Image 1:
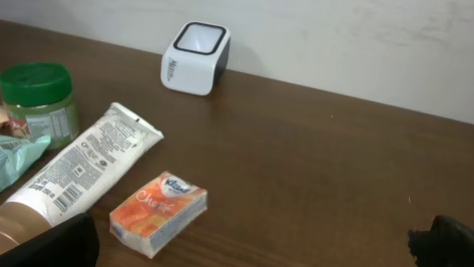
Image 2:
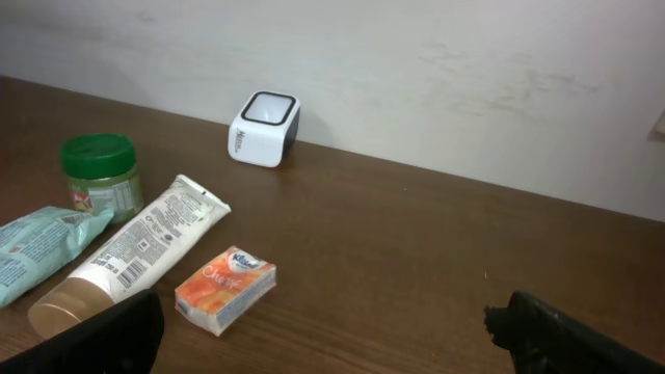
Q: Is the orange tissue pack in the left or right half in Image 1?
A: left
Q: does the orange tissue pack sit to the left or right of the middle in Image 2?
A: left
